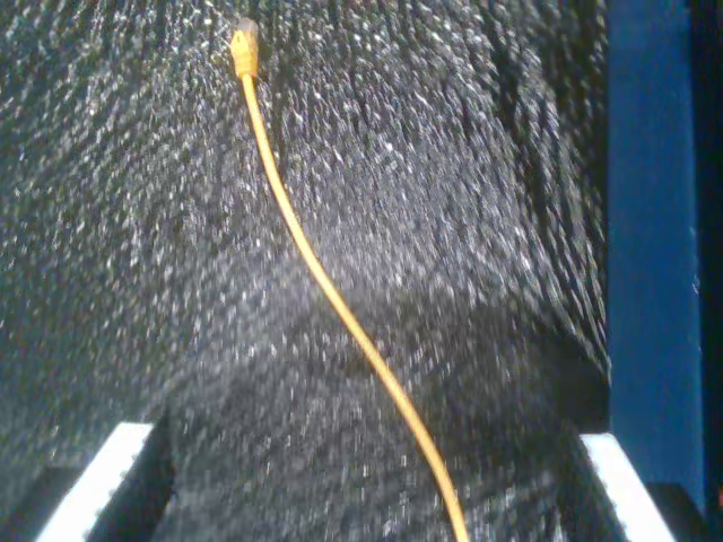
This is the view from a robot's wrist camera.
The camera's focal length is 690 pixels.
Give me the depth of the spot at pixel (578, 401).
39.2 cm
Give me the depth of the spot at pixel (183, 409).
38.0 cm
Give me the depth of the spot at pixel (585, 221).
40.9 cm
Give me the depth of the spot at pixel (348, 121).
41.7 cm
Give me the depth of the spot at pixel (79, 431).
37.4 cm
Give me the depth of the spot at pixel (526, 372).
39.4 cm
